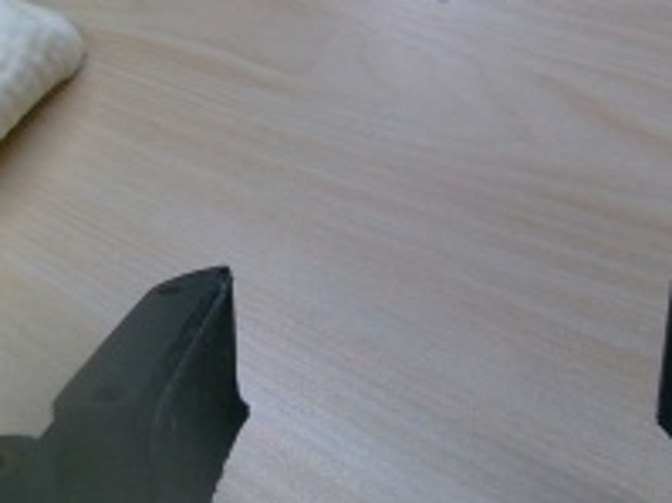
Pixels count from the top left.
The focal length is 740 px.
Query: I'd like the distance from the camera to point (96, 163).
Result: The depth is 0.208 meters.
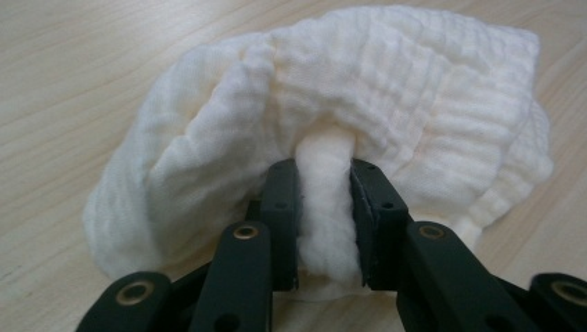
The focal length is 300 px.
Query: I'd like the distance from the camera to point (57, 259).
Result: The depth is 0.105 meters.
